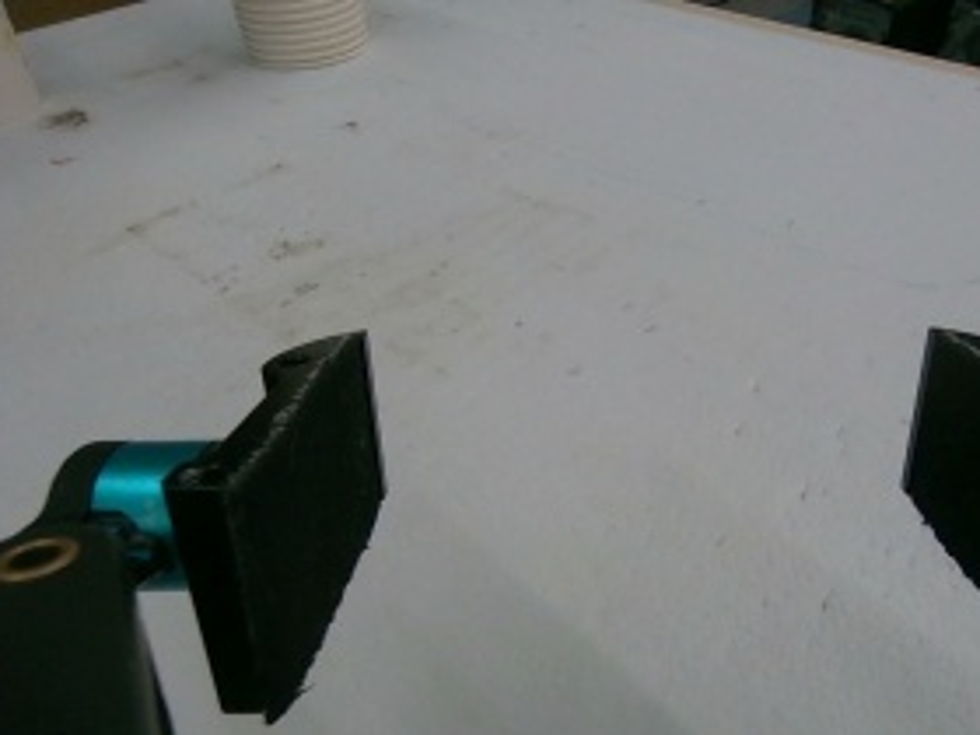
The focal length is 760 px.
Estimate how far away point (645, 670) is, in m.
0.17
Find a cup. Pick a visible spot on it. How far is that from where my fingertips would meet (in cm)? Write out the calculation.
Where the fingertips would meet: at (644, 463), depth: about 11.2 cm
Cup: at (320, 40), depth: about 43.5 cm
Forward = object depth - fingertip depth = 43.5 - 11.2 = 32.3 cm
Right of the fingertips: about -16.0 cm
Down from the fingertips: about -22.4 cm
Total distance = sqrt(forward^2 + right^2 + down^2) = sqrt(32.3^2 + (-16.0)^2 + (-22.4)^2) = 42.4 cm
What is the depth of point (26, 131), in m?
0.39
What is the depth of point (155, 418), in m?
0.23
